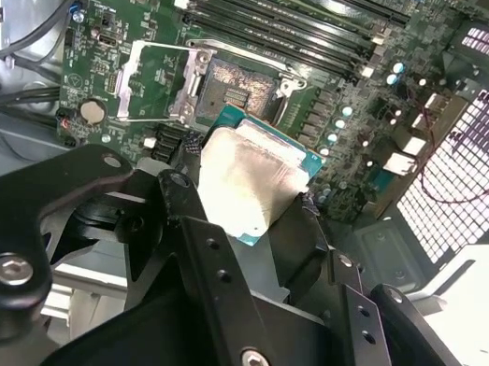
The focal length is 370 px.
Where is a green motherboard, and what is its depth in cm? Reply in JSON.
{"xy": [330, 62], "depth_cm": 29.3}
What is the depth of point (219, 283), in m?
0.075
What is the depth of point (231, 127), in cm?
14.3
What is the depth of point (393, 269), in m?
0.286
